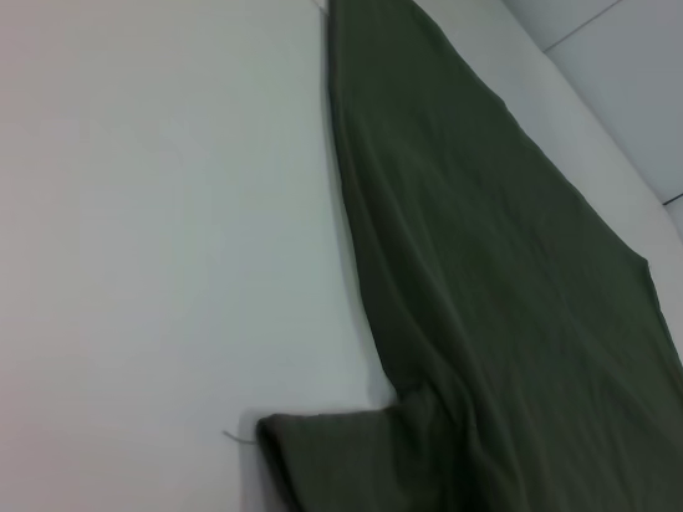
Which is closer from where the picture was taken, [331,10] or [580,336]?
[331,10]

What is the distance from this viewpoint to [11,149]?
0.202m

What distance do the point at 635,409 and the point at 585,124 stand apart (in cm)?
61.5

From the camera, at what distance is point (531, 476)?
0.353 m

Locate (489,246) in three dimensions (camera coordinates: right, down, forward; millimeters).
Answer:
(93, -6, 481)

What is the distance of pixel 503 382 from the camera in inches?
15.24

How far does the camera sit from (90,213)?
21.4cm

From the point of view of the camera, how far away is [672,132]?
1.232 metres

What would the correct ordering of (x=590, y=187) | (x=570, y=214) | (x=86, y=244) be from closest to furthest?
(x=86, y=244), (x=570, y=214), (x=590, y=187)

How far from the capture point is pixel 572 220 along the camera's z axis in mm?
696

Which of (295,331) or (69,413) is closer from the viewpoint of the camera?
(69,413)

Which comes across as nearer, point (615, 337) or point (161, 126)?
point (161, 126)

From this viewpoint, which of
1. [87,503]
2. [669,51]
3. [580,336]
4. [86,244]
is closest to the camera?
[87,503]

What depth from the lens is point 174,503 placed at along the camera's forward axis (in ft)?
0.615

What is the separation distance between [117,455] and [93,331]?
0.033m

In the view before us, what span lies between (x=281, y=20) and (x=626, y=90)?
2.985 feet

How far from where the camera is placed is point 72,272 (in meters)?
0.198

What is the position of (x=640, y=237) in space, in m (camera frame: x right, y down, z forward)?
(0.370, -0.023, 0.965)

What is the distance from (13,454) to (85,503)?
0.020 m

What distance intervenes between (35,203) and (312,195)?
5.86 inches

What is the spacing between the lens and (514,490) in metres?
0.328

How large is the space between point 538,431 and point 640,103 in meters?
0.940

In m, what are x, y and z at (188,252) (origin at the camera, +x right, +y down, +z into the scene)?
(-0.049, -0.001, 0.241)
